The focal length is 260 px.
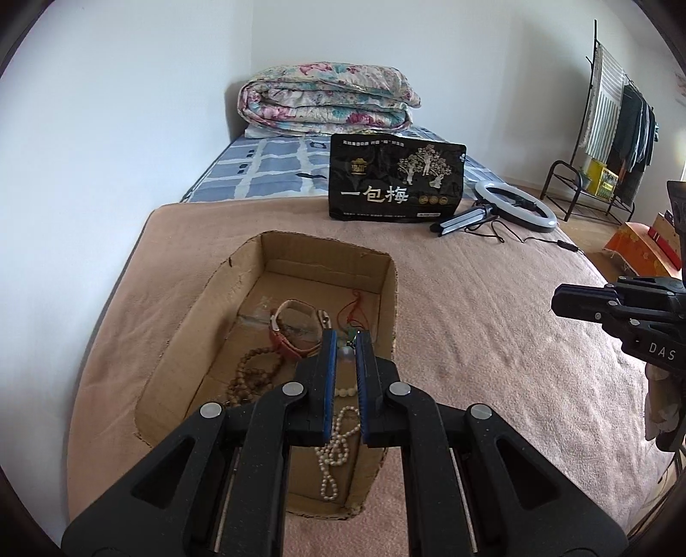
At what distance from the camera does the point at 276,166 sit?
678 mm

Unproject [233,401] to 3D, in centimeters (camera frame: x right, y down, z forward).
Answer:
(-9.4, 11.2, 19.1)

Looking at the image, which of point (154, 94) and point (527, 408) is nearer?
point (527, 408)

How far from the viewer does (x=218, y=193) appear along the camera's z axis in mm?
540

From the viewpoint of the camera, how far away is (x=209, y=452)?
1.92 inches

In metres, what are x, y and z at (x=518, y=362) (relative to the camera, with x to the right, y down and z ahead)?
(0.209, 0.111, 0.253)

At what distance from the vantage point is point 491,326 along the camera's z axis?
0.29 m

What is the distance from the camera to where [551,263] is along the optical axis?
0.41 metres

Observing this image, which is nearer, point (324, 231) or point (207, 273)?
point (207, 273)

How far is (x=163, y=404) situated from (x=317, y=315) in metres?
0.17

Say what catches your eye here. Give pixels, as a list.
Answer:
- cardboard box (388, 296)

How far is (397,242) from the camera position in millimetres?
417

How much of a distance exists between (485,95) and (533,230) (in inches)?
55.86

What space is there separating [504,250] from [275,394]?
0.48m

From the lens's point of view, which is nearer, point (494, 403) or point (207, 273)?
point (494, 403)

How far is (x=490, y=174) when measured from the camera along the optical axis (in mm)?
834

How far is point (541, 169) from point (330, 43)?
188.9cm

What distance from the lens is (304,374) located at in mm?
89
